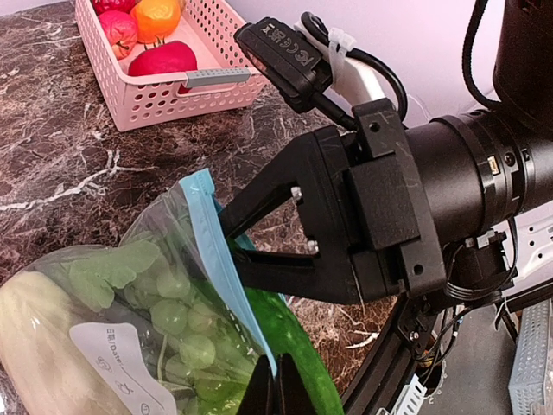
From this vantage point, how far off is pixel (480, 161)? In cm, please. Roughly is fine. Answer in a sentence.
=> Pixel (480, 161) appears at a camera distance of 10 centimetres.
From this vantage point, how far off is pixel (284, 172)? In cm, please. Roughly is fine. Answer in a sentence.
=> Pixel (284, 172) appears at a camera distance of 11 centimetres.
From this vantage point, how far off is pixel (215, 173)? In cm, please. Roughly is fine. Answer in a sentence.
=> Pixel (215, 173) appears at a camera distance of 32 centimetres.
From this vantage point, how far off is pixel (430, 129)? In cm, please. Roughly is fine. Answer in a sentence.
=> Pixel (430, 129) appears at a camera distance of 11 centimetres.
From this vantage point, how far off is pixel (240, 207)? In cm, please. Roughly is fine. Answer in a sentence.
=> Pixel (240, 207) appears at a camera distance of 13 centimetres.
From this vantage point, how far off is pixel (473, 120)? In cm, please. Roughly is fine. Answer in a sentence.
=> Pixel (473, 120) appears at a camera distance of 10 centimetres.
Tell me the distance from the viewpoint to pixel (143, 169). In cm, please. Roughly is fine. Answer in a sentence.
=> From the lens, pixel (143, 169) is about 28 centimetres away.
